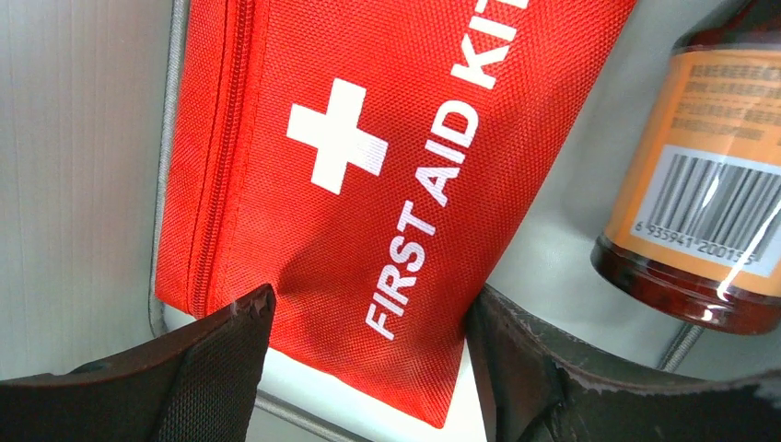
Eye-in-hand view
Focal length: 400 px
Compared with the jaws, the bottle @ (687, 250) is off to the right.
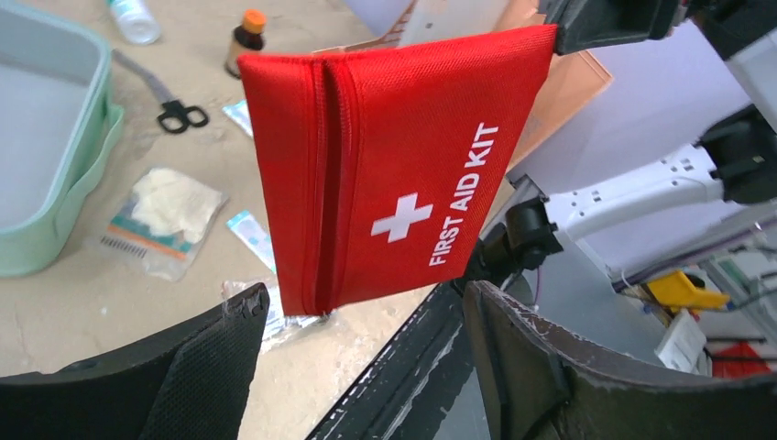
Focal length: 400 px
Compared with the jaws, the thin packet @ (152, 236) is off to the left.
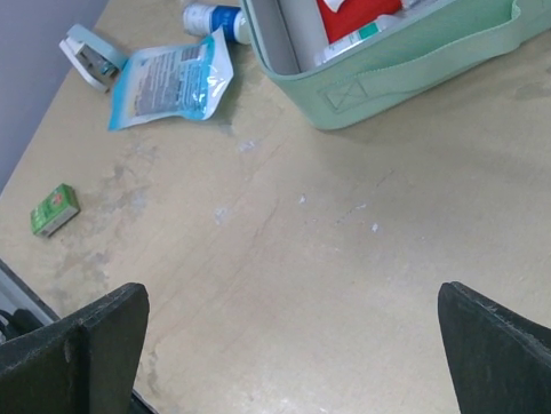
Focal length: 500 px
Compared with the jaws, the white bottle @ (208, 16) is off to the left.
